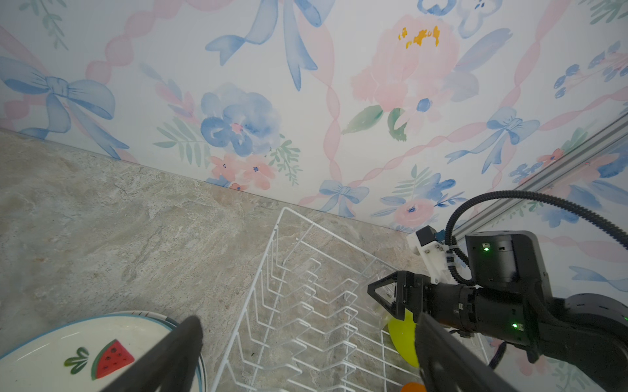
How far forward until the jaws are level with the fruit-printed plate located at (81, 355), in centimetres? A rough figure will do. Leave out the unit.
8
With depth held fixed, what translation aligns the gripper with the fruit-printed plate located at (81, 355), in centimetres? A rough figure will do. Leave out the unit. Use signs: + is right and up.
-24, -16
